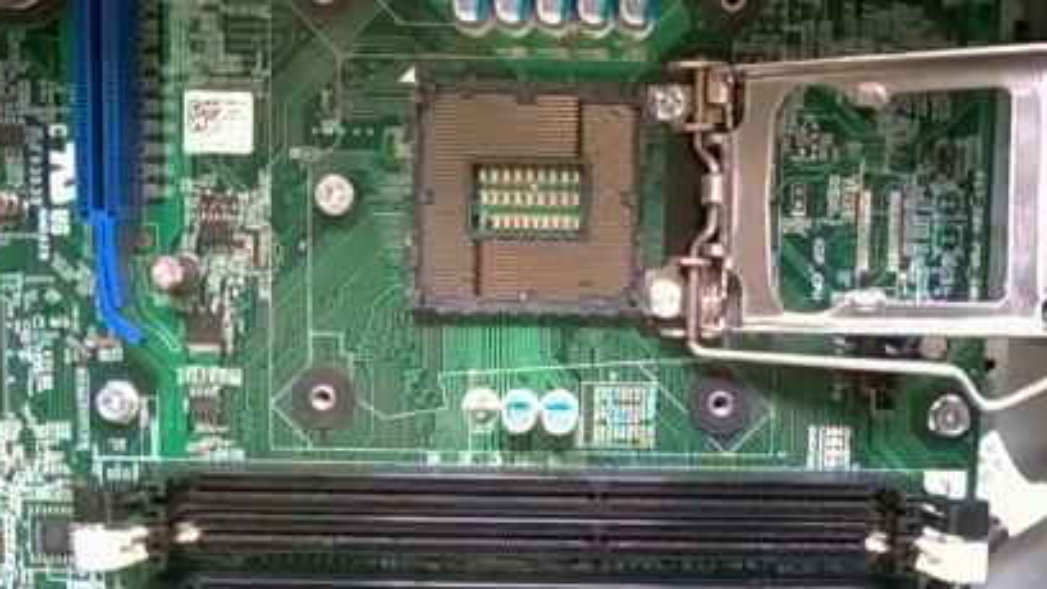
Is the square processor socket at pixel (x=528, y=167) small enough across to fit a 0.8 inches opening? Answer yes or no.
No.
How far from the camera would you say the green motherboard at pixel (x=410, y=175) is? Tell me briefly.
It's roughly 7.4 inches from the lens.
